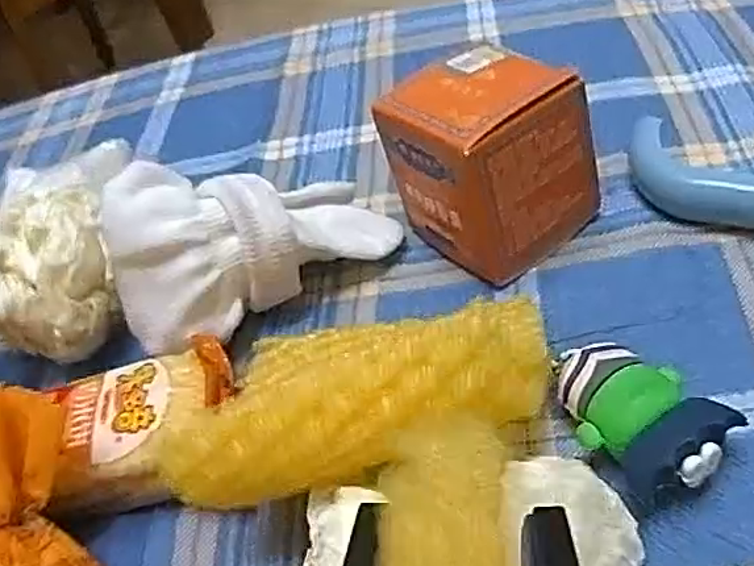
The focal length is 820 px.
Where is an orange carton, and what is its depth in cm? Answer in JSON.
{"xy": [487, 157], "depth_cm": 20.5}
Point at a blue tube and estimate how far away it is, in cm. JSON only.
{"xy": [737, 196], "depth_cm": 22.2}
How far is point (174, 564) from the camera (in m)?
0.189
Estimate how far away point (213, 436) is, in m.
0.158
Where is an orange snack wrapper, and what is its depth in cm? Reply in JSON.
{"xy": [132, 427], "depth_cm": 19.4}
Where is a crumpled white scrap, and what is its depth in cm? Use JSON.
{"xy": [592, 512], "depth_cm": 14.8}
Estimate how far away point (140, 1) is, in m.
2.057
